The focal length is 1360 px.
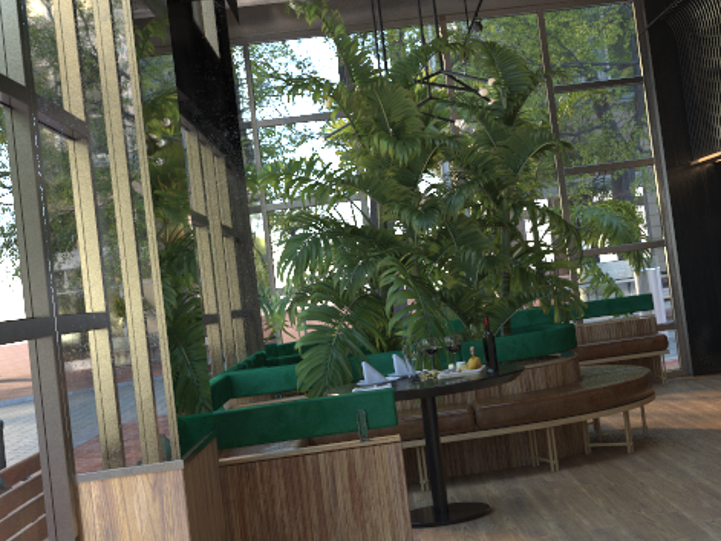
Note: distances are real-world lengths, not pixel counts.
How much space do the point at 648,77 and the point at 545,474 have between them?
593 centimetres

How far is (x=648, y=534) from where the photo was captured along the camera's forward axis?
6.27m

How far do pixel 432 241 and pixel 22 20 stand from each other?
4.93m

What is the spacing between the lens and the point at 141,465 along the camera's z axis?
4.95 m

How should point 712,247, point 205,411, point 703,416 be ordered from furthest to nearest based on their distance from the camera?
point 712,247
point 703,416
point 205,411

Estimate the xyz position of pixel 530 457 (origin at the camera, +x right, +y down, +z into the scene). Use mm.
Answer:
(1099, 1198, 8764)

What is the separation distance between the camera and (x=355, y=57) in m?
9.75

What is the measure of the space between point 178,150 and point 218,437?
1243 millimetres

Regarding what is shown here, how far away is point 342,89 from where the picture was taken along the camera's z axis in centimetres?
936

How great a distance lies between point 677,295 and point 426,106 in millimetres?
3072

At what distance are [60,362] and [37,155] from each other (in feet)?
2.42

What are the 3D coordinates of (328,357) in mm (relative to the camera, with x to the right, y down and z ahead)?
(-207, 584, 9299)

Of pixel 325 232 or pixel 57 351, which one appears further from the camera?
pixel 325 232

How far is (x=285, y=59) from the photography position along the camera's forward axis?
43.4 ft

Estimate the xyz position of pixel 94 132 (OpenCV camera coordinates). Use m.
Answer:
(-0.95, -0.50, 4.96)

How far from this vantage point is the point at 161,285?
4958mm

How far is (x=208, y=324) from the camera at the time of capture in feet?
29.4

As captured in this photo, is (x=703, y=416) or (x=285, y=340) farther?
(x=285, y=340)

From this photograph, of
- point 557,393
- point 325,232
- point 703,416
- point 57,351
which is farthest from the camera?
point 703,416

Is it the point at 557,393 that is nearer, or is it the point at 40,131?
the point at 40,131

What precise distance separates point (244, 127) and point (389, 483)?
397 centimetres

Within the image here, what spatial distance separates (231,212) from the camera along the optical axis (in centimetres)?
895

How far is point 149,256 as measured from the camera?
4959 mm
